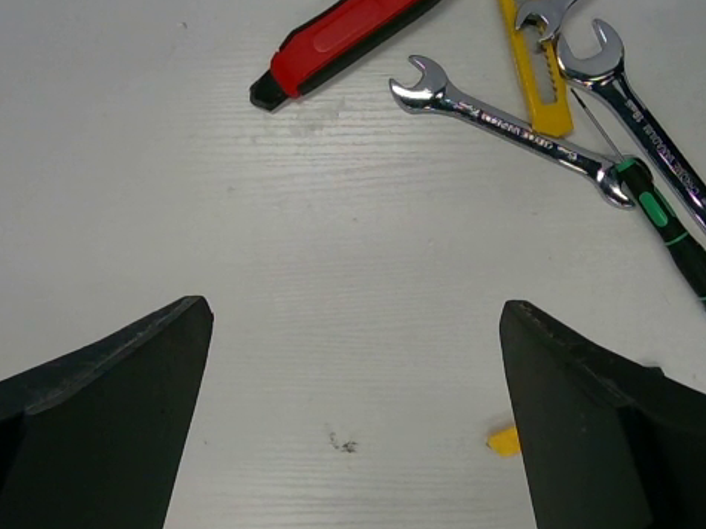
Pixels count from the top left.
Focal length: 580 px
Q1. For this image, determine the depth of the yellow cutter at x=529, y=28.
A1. 31.9cm

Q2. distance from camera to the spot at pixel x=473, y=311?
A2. 32.5cm

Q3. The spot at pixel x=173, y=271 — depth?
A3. 34.7cm

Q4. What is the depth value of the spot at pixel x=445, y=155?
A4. 32.8cm

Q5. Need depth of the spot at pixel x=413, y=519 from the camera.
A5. 32.8cm

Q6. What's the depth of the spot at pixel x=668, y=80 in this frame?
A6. 31.3cm

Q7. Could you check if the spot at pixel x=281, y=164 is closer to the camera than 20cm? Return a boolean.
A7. false

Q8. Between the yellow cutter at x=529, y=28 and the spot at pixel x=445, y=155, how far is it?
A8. 8.5cm

